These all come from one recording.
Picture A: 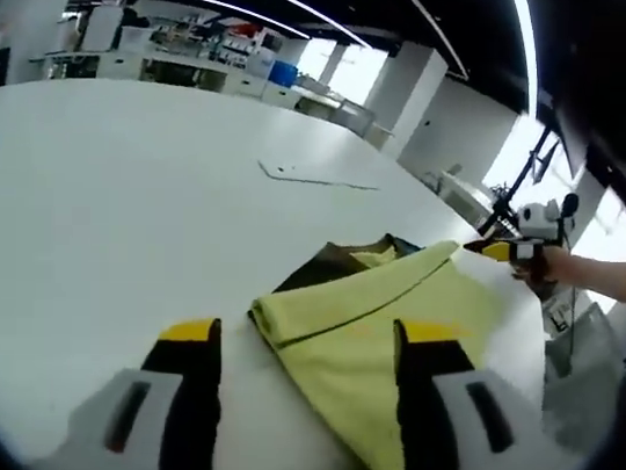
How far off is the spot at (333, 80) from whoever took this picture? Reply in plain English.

From the lens, the spot at (333, 80) is about 213.8 inches away.

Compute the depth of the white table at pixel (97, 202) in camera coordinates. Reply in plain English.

Looking through the camera, the white table at pixel (97, 202) is about 6.6 inches away.

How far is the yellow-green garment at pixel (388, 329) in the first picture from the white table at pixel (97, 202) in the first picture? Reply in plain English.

The distance of the yellow-green garment at pixel (388, 329) in the first picture from the white table at pixel (97, 202) in the first picture is about 12.0 inches.

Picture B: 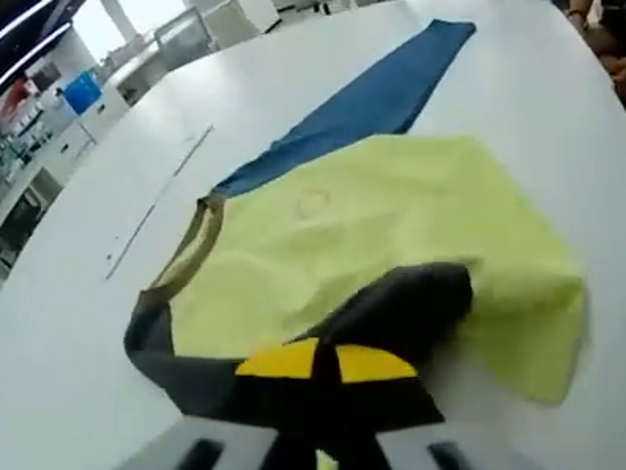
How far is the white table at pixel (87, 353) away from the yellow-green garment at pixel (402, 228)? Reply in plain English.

The Euclidean distance from the white table at pixel (87, 353) to the yellow-green garment at pixel (402, 228) measures 14.4 inches.

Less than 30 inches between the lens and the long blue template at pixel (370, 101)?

Yes.

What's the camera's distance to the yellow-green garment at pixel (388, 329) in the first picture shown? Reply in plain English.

As far as I can tell, the yellow-green garment at pixel (388, 329) in the first picture shown is 8.3 inches from the camera.

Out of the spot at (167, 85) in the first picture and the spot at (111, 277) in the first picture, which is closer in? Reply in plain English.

In the depth comparison of the spot at (167, 85) in the first picture and the spot at (111, 277) in the first picture, the closer one is the spot at (111, 277) in the first picture.

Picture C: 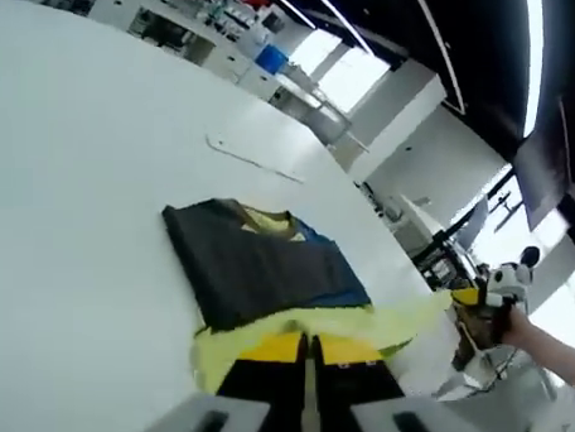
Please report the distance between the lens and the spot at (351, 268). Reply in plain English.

Relative to the camera, the spot at (351, 268) sits at a depth of 19.7 inches.

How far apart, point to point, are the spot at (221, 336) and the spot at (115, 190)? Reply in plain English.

The spot at (221, 336) and the spot at (115, 190) sit about 8.1 inches from each other.

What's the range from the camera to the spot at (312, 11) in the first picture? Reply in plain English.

The estimated depth of the spot at (312, 11) in the first picture from the camera is 140.4 inches.

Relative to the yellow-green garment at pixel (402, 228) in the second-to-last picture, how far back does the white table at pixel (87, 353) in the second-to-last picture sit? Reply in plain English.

The additional distance from the camera to the white table at pixel (87, 353) in the second-to-last picture, beyond the yellow-green garment at pixel (402, 228) in the second-to-last picture, is 2.6 inches.

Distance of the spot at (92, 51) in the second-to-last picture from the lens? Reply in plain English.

The spot at (92, 51) in the second-to-last picture appears at a camera distance of 195.8 inches.

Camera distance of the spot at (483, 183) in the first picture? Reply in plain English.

The spot at (483, 183) in the first picture lies at roughly 151.2 inches from the camera.

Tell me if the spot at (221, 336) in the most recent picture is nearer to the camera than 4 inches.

No.

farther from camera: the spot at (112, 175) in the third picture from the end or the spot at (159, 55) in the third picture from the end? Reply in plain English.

As for the spot at (112, 175) in the third picture from the end and the spot at (159, 55) in the third picture from the end, the farther away is the spot at (159, 55) in the third picture from the end.

